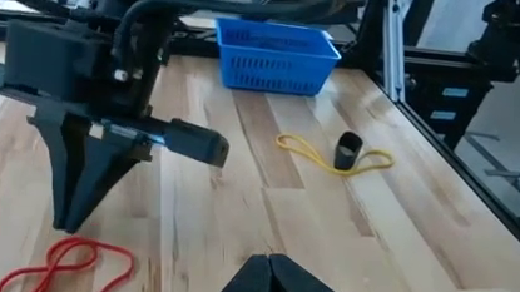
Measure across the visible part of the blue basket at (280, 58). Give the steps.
Physical size ≈ 13.9 cm
Edges: (221, 52), (334, 64)
Size in pixels = sqrt((334 - 221)^2 + (64 - 52)^2) = 114 px
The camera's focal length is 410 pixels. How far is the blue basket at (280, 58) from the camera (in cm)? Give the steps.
Distance from the camera = focal length * physical size / size in pixels = 410 * 13.9 / 114 = 50.0 cm
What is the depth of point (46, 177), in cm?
34.0
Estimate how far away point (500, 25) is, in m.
0.630
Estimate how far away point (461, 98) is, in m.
0.672
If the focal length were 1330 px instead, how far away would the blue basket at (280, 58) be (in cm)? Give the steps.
Distance from the camera = focal length * physical size / size in pixels = 1330 * 13.9 / 114 = 162.2 cm
